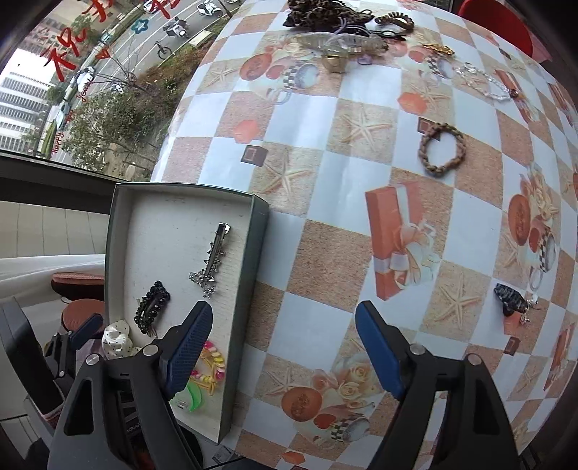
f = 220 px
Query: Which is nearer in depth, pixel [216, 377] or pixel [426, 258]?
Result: Pixel [426, 258], it seems.
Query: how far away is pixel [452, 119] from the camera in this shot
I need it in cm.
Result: Estimated at 15.1 cm.
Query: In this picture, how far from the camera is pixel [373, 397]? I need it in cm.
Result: Close to 17.2 cm.
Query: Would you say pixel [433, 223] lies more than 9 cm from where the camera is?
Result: Yes
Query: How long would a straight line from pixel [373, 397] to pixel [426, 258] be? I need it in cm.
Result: Approximately 14.5 cm.
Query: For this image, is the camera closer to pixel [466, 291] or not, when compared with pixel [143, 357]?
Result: No
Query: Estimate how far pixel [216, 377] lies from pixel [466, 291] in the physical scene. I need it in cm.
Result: I get 26.9 cm.
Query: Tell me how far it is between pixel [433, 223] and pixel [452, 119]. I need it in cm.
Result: The distance is about 12.1 cm.
